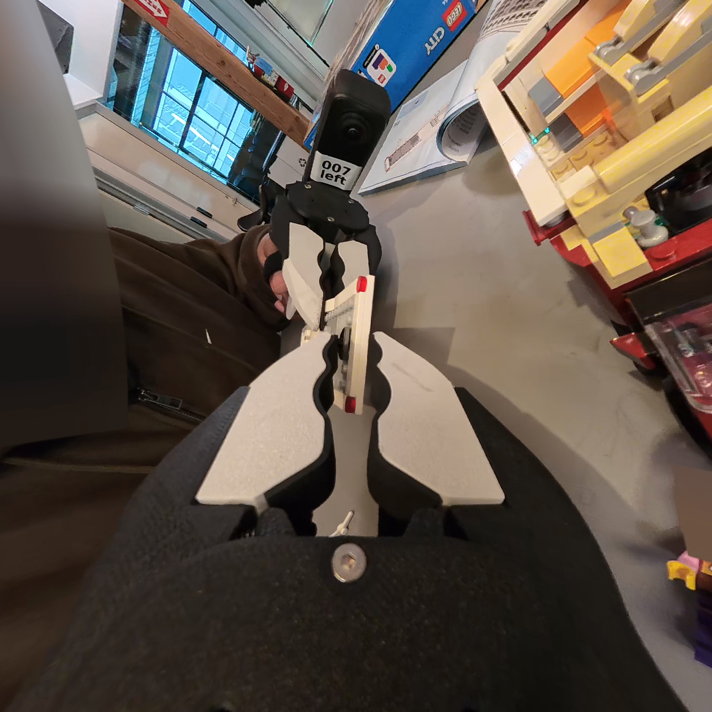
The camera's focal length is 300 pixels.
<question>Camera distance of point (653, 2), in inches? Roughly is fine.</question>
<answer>4 inches</answer>
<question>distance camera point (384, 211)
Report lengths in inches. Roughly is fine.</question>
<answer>13 inches</answer>
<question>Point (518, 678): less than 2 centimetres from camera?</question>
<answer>nope</answer>
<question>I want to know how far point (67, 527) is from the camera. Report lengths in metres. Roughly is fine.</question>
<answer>0.22 metres</answer>
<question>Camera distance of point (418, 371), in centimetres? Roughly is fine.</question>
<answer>10 centimetres</answer>
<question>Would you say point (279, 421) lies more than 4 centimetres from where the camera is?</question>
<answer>yep</answer>
